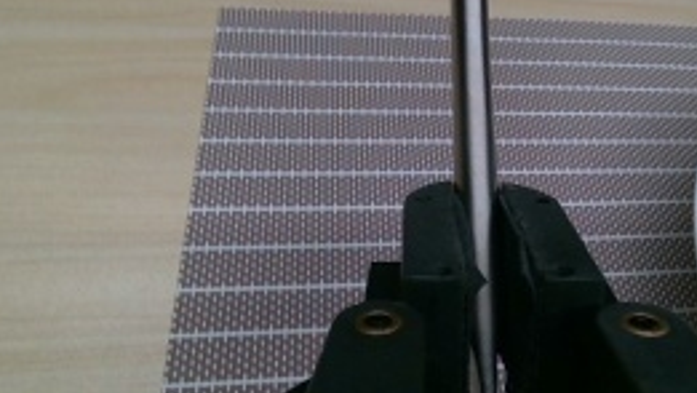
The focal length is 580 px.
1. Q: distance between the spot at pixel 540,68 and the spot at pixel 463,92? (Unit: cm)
Estimated: 12.9 cm.
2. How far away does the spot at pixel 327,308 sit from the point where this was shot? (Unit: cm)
16.0 cm, roughly.
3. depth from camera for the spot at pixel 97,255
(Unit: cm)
It's 16.9 cm away.
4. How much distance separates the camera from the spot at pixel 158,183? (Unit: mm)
The depth is 182 mm.
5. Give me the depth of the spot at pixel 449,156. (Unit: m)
0.190 m from the camera.
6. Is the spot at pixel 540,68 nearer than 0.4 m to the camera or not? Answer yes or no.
Yes
